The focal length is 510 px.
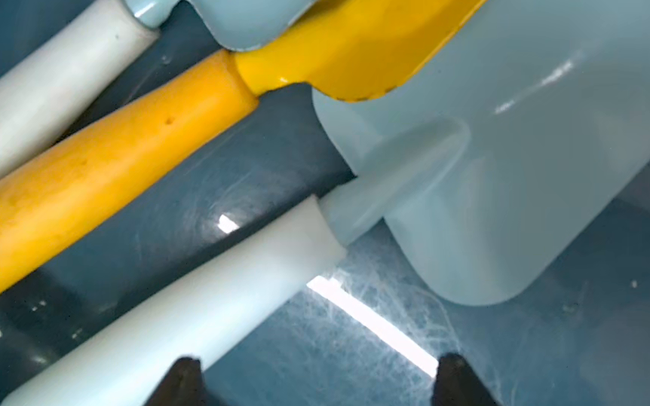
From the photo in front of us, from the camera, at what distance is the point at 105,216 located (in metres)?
0.140

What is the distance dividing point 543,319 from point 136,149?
117 mm

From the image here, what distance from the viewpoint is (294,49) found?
0.125 meters

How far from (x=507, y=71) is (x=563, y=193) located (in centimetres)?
3.4

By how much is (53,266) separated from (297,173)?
0.086 metres

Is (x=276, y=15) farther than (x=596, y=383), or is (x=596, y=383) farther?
(x=596, y=383)

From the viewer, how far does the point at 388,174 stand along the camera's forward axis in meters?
0.137

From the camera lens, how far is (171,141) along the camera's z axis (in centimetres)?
13.1

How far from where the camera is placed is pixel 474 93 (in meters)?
0.129

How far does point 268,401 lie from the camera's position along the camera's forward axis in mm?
167

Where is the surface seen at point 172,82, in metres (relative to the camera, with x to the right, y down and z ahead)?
(-0.041, -0.030, 0.131)

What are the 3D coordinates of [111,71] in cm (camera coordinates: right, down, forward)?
(-5.9, -3.4, 13.5)

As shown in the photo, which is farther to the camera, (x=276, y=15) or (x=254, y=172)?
(x=254, y=172)

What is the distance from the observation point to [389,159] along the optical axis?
137 mm

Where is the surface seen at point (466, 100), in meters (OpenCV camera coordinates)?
(0.037, -0.026, 0.131)

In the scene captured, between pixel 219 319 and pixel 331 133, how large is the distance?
0.182 ft

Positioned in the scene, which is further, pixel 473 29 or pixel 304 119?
pixel 304 119

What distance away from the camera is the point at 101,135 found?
0.132 metres

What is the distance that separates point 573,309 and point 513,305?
0.016 m

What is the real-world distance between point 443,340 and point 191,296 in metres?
0.072

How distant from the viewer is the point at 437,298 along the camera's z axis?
15.1 cm
